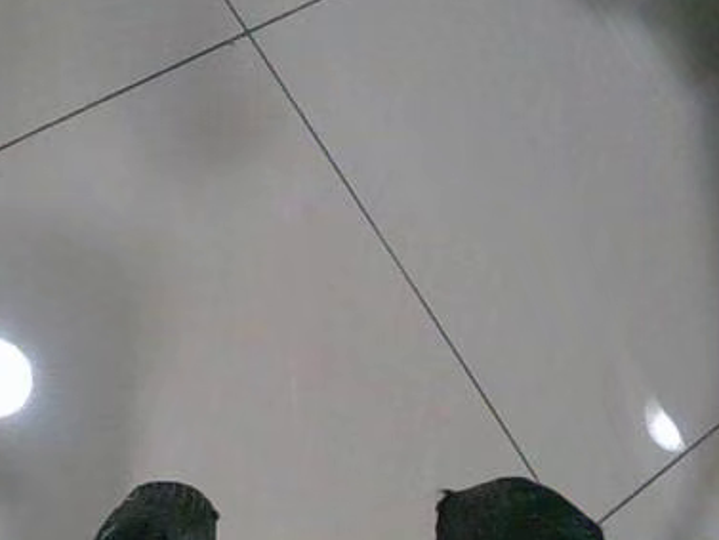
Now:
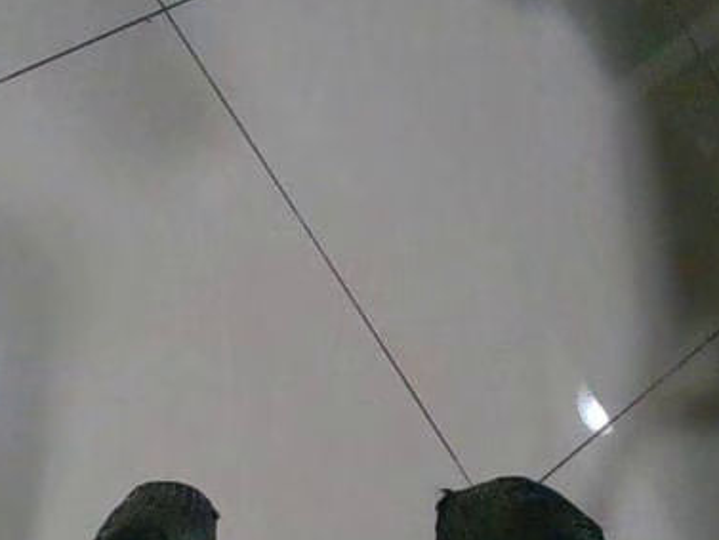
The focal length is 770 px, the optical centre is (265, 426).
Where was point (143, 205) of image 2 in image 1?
[225, 224]
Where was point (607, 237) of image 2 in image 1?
[692, 251]
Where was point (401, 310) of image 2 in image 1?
[480, 327]
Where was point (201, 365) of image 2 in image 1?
[281, 383]
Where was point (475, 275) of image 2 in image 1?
[556, 291]
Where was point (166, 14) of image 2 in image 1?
[249, 36]
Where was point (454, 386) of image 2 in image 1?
[535, 404]
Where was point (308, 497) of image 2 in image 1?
[387, 515]
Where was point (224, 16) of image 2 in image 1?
[303, 36]
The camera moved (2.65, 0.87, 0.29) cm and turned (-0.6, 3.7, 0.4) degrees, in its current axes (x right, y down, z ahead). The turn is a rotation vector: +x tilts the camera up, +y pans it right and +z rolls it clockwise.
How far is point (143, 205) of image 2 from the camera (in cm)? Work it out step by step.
In image 1: (225, 224)
Lens distortion: small
Corrected for the turn = (225, 224) rotated by (0.6, -3.7, -0.4) degrees = (173, 215)
Shift in x = 173 - 143 = 30 px
Pixels from centre = 173 - 265 = -92 px
Depth = (focal length * move right - pixels from centre * move ahead) / shift = (770 * 2.65 - (-92) * 0.29) / 30 = (2040.5 - (-26.68)) / 30 = 2067.18 / 30 = 68.9 cm
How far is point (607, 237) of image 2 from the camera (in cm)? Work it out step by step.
In image 1: (692, 251)
Lens distortion: small
Corrected for the turn = (692, 251) rotated by (0.6, -3.7, -0.4) degrees = (629, 246)
Shift in x = 629 - 607 = 22 px
Pixels from centre = 629 - 265 = 364 px
Depth = (focal length * move right - pixels from centre * move ahead) / shift = (770 * 2.65 - 364 * 0.29) / 22 = (2040.5 - 105.56) / 22 = 1934.94 / 22 = 88.0 cm
